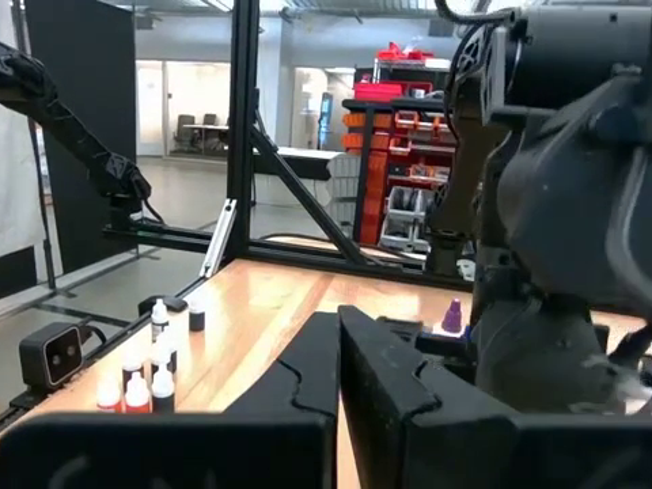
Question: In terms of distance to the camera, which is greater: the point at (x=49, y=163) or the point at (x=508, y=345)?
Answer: point at (x=49, y=163)

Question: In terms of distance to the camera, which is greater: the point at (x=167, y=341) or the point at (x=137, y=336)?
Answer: point at (x=137, y=336)

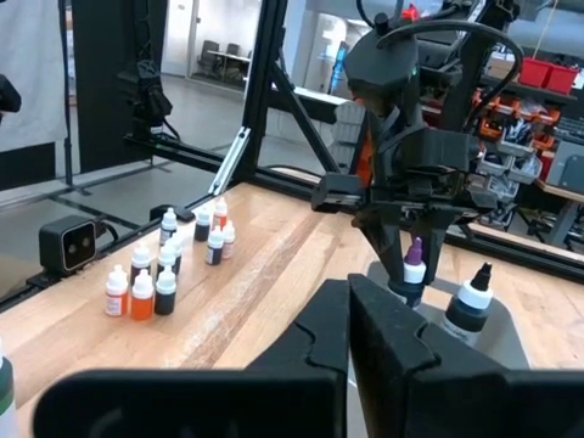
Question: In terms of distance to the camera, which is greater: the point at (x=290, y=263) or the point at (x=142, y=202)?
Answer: point at (x=142, y=202)

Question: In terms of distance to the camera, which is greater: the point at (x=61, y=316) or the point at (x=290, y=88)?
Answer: point at (x=290, y=88)

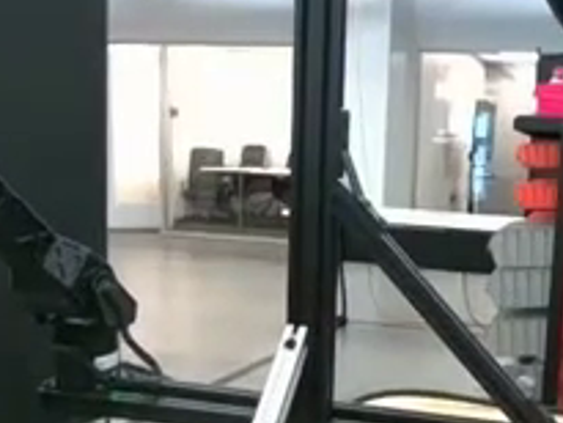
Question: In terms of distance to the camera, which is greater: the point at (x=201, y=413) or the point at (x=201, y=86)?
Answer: point at (x=201, y=86)

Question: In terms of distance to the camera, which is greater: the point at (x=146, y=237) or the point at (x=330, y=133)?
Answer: point at (x=146, y=237)

